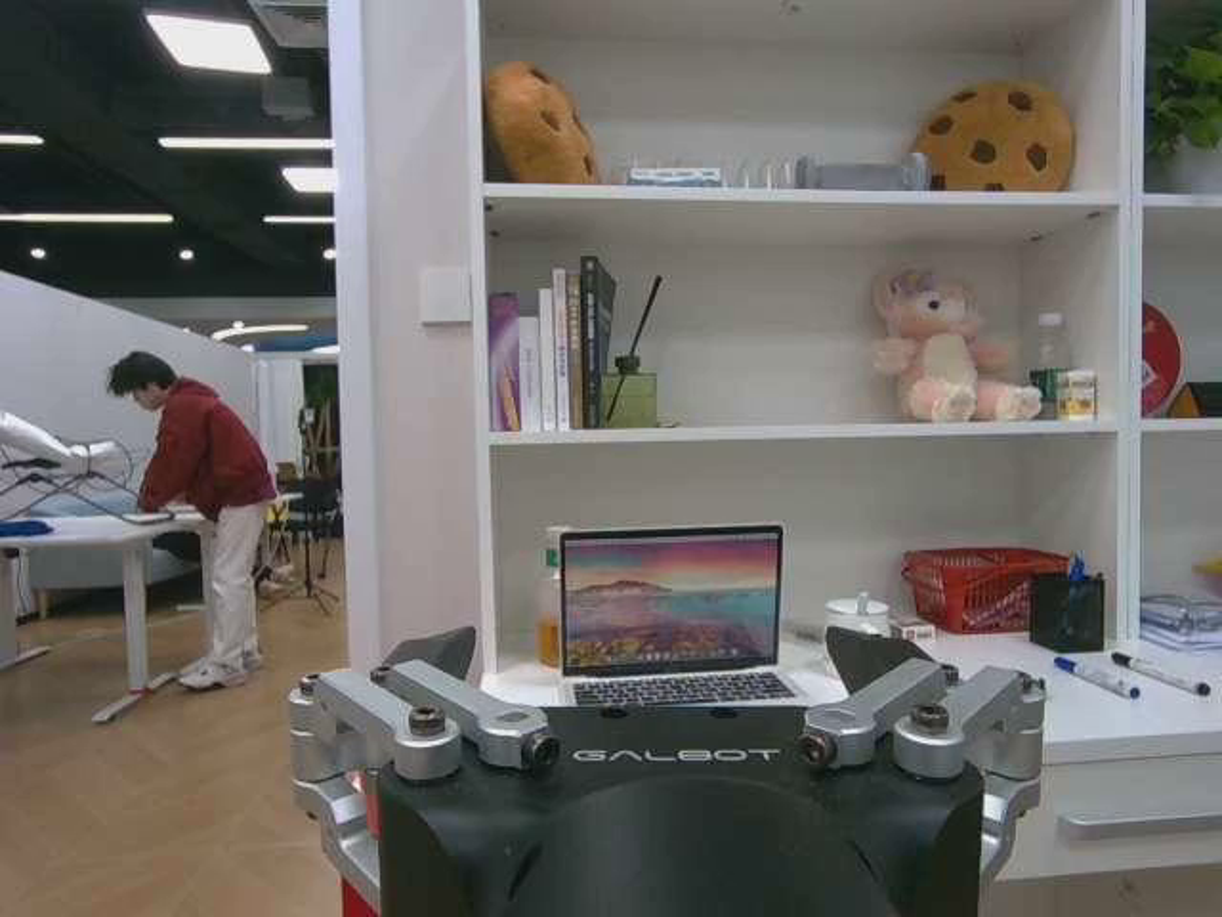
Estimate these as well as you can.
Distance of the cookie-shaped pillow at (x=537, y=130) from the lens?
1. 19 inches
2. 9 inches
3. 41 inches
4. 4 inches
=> 3
